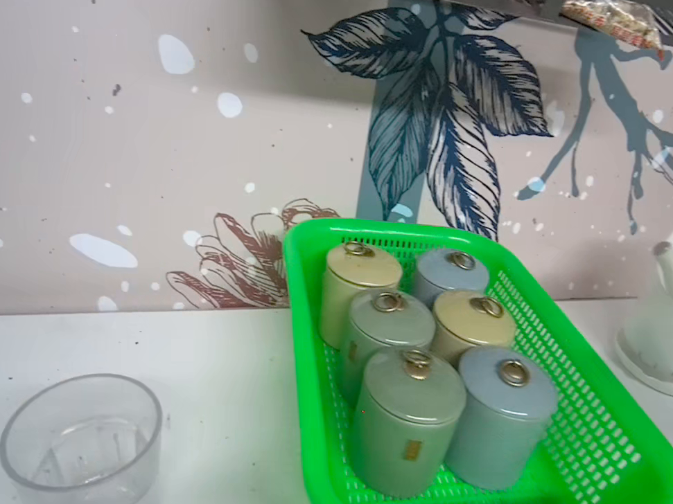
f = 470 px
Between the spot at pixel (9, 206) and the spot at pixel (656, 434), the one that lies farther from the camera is the spot at pixel (9, 206).
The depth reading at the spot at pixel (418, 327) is 40.3cm.
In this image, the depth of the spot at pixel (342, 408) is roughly 42.8cm.
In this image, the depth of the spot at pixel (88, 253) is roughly 51.6cm.
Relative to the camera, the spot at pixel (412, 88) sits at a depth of 53.2cm.
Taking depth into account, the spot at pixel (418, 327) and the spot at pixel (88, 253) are 35.8cm apart.
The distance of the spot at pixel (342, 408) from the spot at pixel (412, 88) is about 33.2cm.
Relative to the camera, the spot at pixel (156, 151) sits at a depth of 49.3cm.
